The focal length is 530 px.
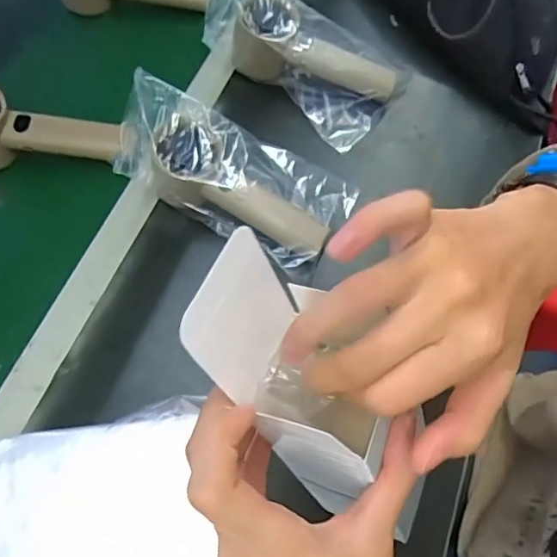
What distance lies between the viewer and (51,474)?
0.354m

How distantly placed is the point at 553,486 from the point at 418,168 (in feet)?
0.929

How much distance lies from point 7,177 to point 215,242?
199 mm

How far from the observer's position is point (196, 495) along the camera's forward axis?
0.607 ft

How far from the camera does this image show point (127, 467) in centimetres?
36.4

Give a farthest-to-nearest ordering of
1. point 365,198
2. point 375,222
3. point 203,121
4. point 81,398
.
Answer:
point 365,198 → point 203,121 → point 81,398 → point 375,222

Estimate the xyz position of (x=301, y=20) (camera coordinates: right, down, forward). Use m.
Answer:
(0.022, -0.238, 0.486)

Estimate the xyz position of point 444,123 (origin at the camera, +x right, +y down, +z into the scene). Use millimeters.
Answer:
(161, -150, 507)

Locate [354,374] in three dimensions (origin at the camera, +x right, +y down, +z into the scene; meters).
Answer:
(0.029, 0.036, 0.199)

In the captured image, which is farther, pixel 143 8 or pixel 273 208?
pixel 143 8

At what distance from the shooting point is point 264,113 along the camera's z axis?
19.76 inches

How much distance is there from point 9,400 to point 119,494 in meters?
0.108

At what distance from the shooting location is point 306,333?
197 mm

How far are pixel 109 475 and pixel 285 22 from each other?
400mm

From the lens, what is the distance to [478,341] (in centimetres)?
19.3

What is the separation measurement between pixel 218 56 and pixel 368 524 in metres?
0.442

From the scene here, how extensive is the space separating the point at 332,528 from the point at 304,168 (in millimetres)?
315

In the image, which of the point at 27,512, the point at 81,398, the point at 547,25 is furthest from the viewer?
the point at 547,25

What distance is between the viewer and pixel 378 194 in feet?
1.555

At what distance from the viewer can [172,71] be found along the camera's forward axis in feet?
1.966

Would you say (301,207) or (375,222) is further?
(301,207)

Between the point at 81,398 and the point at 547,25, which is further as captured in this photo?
the point at 547,25

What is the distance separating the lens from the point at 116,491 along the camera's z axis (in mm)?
358
